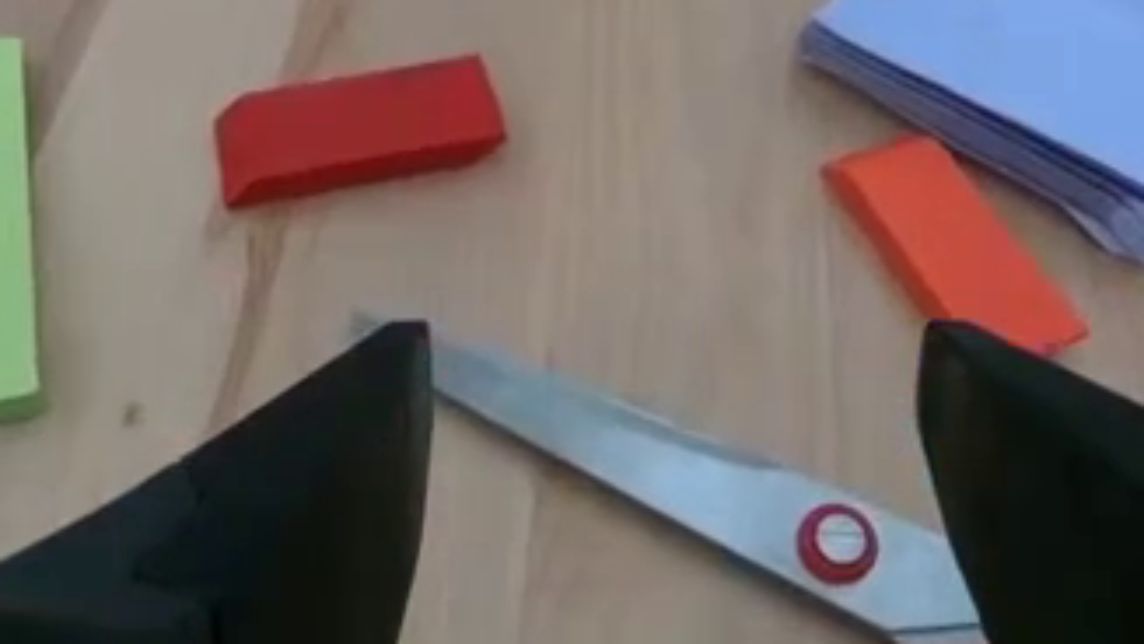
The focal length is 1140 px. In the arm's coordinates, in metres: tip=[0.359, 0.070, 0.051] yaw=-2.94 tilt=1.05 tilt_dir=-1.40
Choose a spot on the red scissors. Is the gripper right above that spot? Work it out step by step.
Red scissors: at (645, 460)
Where the gripper would land: (620, 592)
Gap right in the picture ~ 0.004 m
Gap up in the picture ~ 0.019 m
Picture right, in the arm's axes = (cos(yaw), sin(yaw)) = (cos(-2.94), sin(-2.94)) = (-0.980, -0.200)
Picture up, in the arm's axes = (-sin(yaw), cos(yaw)) = (0.200, -0.980)
Move = gap right * picture right + gap up * picture up = 0.004 * (-0.980, -0.200) + 0.019 * (0.200, -0.980) = (0.000, -0.019) m
Goal = tip + move = (0.359, 0.070) + (0.000, -0.019) = (0.359, 0.051) m
Distance to move = sqrt(0.000**2 + (-0.019)**2) = 0.019 m
Lined up (within 0.02 m)? 0.019 < 0.02, so yes
